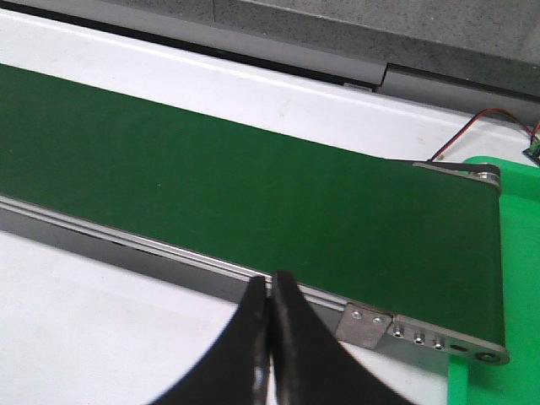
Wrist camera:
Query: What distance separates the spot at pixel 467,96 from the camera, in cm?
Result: About 48.9cm
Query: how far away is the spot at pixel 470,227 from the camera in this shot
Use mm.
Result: About 326mm
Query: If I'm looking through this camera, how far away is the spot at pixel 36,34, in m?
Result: About 0.599m
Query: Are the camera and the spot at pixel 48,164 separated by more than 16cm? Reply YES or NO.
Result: YES
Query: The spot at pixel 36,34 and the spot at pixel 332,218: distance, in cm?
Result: About 53.3cm
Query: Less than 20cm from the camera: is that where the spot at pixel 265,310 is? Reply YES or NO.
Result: YES
